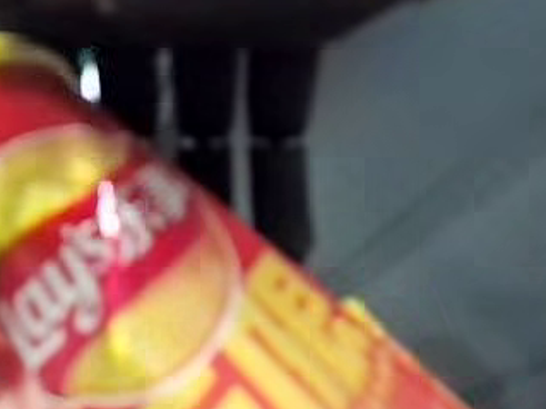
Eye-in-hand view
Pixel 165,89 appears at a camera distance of 103 millimetres.
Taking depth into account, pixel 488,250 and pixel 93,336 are 555 millimetres apart.
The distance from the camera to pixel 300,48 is 98 millimetres.
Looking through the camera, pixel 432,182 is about 563 millimetres away.
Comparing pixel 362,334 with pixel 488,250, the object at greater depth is pixel 488,250.
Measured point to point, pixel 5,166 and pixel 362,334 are 62 millimetres apart.
